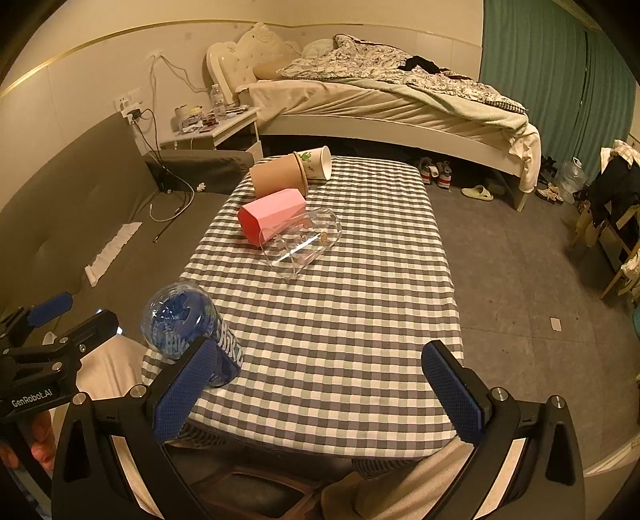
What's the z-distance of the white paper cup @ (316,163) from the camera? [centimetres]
44.2 cm

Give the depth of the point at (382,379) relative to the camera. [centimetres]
23.9 cm

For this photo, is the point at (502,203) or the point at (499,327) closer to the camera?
the point at (499,327)

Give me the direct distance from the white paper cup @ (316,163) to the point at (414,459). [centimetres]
48.5 cm

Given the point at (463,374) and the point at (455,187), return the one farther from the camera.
the point at (455,187)

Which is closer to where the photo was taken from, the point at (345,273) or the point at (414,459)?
the point at (414,459)

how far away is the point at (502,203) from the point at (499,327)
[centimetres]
103.2 cm

